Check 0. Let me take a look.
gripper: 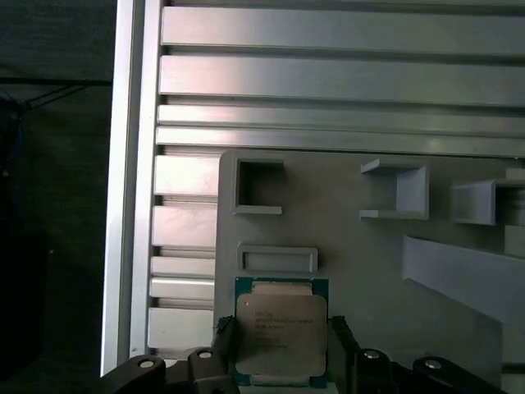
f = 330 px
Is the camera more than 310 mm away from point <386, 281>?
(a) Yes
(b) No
(b)
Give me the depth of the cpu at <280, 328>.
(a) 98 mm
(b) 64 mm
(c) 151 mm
(c)
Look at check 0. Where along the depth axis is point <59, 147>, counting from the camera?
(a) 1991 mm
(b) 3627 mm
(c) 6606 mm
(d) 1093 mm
(d)
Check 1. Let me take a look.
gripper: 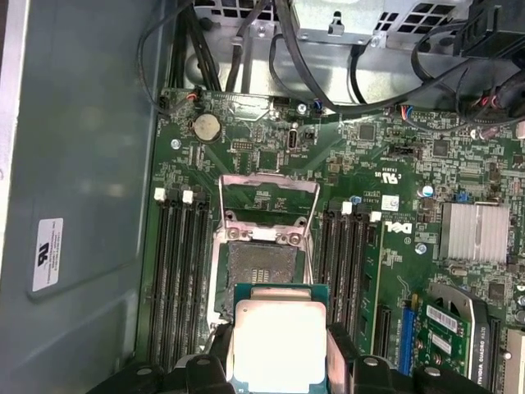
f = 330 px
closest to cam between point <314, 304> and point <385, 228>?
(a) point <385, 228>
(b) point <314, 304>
(b)
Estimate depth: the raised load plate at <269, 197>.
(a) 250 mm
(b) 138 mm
(a)
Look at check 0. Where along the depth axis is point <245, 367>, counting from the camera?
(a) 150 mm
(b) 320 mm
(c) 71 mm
(a)
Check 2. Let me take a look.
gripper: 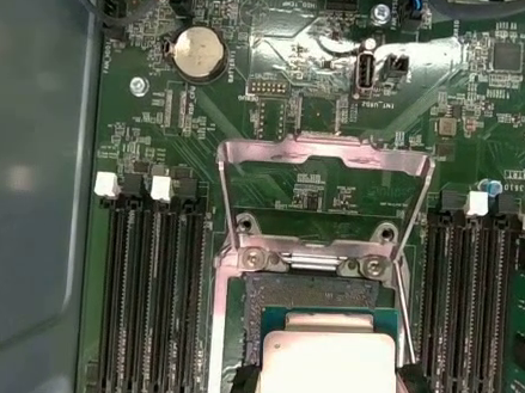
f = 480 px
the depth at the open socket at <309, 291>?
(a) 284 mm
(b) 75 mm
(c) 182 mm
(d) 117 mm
(c)
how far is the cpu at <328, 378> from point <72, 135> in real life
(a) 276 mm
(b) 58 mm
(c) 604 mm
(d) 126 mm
(d)
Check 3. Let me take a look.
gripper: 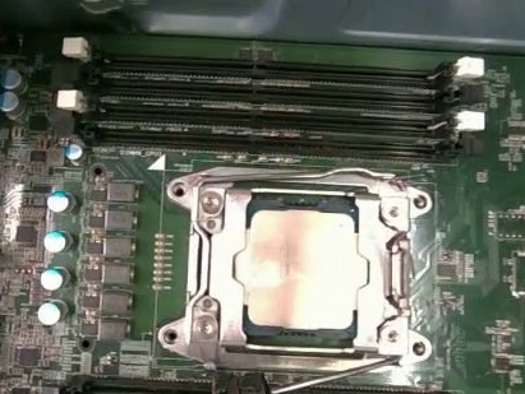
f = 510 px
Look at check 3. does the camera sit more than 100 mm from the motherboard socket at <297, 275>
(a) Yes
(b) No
(a)
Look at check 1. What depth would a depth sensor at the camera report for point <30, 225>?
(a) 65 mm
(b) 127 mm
(b)
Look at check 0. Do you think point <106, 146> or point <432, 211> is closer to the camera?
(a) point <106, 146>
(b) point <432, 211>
(b)
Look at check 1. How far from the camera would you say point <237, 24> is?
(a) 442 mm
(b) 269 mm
(b)
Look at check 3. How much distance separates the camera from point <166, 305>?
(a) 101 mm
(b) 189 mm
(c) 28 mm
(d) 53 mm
(b)
